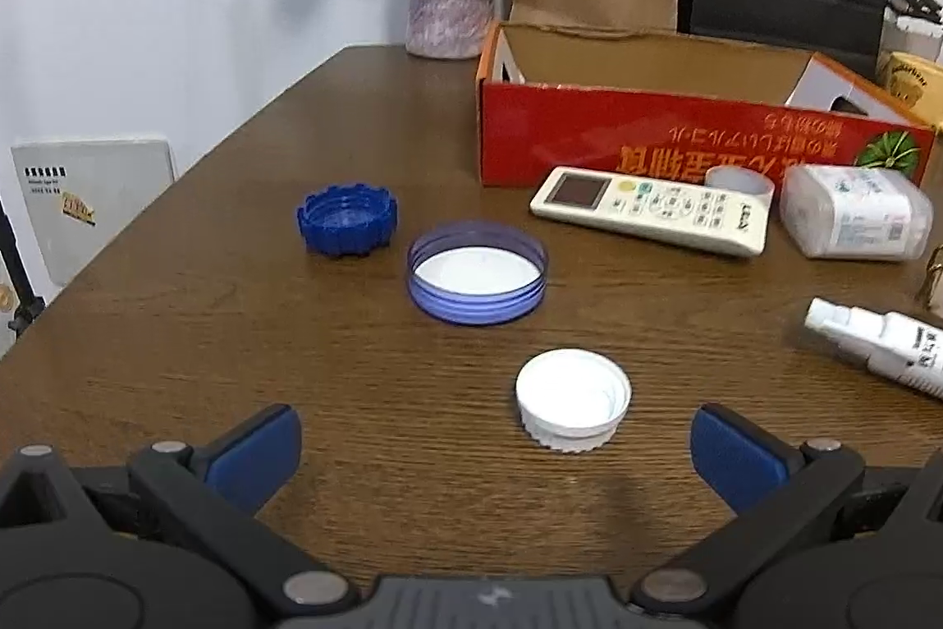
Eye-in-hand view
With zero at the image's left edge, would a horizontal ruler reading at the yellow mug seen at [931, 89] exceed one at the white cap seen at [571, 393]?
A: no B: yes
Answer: B: yes
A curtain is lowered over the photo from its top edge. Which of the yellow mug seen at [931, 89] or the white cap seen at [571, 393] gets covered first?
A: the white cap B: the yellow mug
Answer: B: the yellow mug
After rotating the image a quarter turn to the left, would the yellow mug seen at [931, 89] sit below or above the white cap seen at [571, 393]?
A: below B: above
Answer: B: above
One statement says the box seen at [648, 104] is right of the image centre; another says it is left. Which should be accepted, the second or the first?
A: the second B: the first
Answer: B: the first
